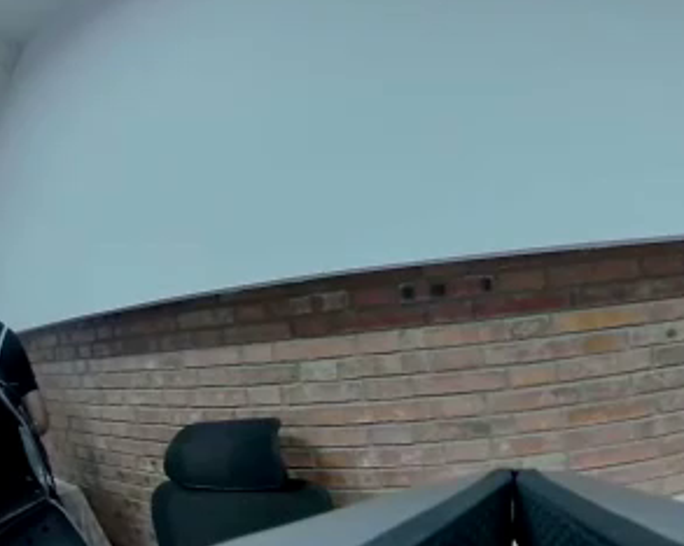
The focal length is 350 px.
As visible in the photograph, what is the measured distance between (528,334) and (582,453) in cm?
33.5

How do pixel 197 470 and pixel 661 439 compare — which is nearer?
pixel 661 439

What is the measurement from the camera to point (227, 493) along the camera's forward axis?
0.827 metres

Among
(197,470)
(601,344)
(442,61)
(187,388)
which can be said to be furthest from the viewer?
(187,388)

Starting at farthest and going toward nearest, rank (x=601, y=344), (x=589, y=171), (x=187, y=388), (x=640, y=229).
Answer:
1. (x=187, y=388)
2. (x=601, y=344)
3. (x=589, y=171)
4. (x=640, y=229)

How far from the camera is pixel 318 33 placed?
0.894 meters

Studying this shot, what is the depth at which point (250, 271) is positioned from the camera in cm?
88.4

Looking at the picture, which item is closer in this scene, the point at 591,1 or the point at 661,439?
the point at 661,439

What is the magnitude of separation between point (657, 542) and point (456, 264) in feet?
2.666

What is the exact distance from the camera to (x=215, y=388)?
1.095m

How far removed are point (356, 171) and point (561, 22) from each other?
0.604 metres

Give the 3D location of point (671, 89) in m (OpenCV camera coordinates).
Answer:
(0.676, -0.451, 0.509)

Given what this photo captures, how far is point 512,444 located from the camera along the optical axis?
28.26 inches

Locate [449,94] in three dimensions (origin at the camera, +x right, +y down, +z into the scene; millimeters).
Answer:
(209, -401, 724)

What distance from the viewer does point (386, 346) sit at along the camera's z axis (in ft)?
2.874

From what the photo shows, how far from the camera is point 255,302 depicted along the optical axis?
104.9cm

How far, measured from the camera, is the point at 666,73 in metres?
0.515

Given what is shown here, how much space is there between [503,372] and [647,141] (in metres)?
0.633

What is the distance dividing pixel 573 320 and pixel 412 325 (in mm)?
394

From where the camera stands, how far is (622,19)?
1.864 ft

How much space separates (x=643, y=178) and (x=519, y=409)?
0.608 meters

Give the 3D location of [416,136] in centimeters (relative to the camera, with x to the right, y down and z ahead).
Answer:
(14.5, -29.8, 74.4)

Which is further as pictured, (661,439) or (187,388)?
(187,388)
